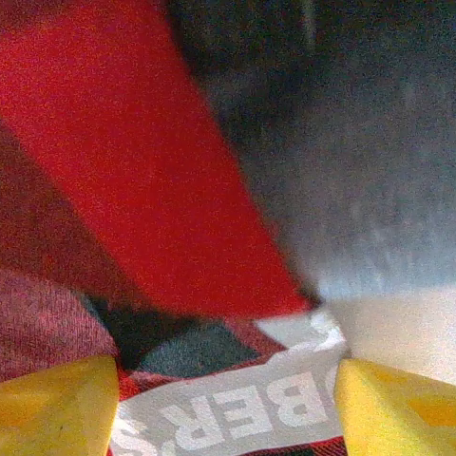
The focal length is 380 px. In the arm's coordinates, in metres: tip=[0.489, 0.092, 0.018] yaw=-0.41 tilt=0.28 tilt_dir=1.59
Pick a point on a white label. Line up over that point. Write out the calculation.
White label: pixel (236, 412)
Spot straight below the gripper: (228, 372)
Error right in the picture ≈ 0.002 m
Error up in the picture ≈ -0.014 m
Picture right, in the arm's axes = (cos(yaw), sin(yaw)) = (cos(-0.41), sin(-0.41)) = (0.917, -0.399)
Picture up, in the arm's axes = (-sin(yaw), cos(yaw)) = (0.399, 0.917)
Move = error right × picture right + error up × picture up = 0.002 × (0.917, -0.399) + (-0.014) × (0.399, 0.917) = (-0.004, -0.014) m
Goal = tip + move = (0.489, 0.092) + (-0.004, -0.014) = (0.485, 0.078) m
Distance to move = √((-0.004)² + (-0.014)²) = 0.015 m
Lined up before moving (within 0.02 m)? 0.015 < 0.02, so yes
